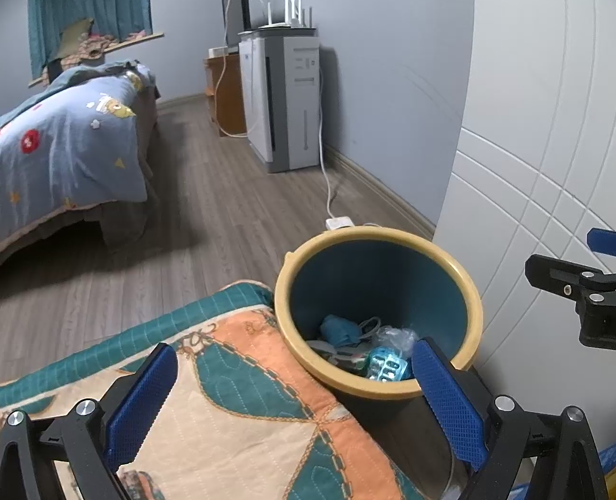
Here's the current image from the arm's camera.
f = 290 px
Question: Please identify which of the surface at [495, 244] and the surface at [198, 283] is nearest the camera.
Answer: The surface at [495, 244].

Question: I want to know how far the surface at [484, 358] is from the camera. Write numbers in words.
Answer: Forty-seven centimetres.

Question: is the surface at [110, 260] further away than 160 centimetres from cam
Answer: No.

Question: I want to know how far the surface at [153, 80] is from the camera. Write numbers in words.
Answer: One hundred forty-three centimetres.

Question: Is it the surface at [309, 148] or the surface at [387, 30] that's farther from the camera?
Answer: The surface at [309, 148].

